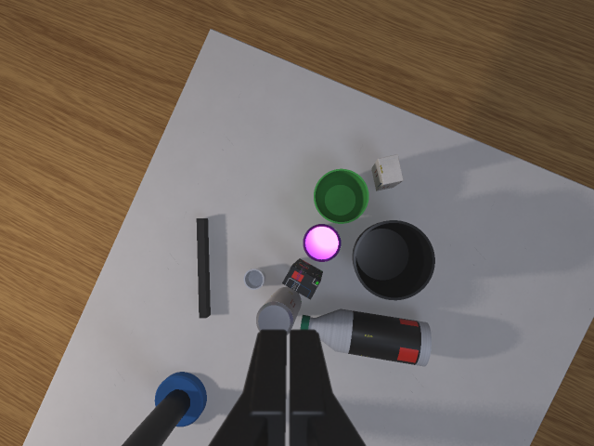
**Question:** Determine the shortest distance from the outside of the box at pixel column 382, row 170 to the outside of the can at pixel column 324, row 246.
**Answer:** 97 mm

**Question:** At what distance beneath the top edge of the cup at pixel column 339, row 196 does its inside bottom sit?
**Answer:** 70 mm

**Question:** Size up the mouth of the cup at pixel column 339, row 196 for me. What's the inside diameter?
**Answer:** 79 mm

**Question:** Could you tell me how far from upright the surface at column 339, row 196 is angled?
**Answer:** 90 deg

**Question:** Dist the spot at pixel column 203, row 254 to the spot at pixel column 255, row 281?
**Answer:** 103 mm

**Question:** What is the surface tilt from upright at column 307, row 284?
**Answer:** 90 deg

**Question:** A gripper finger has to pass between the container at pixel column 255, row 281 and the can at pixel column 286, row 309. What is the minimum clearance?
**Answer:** 23 mm

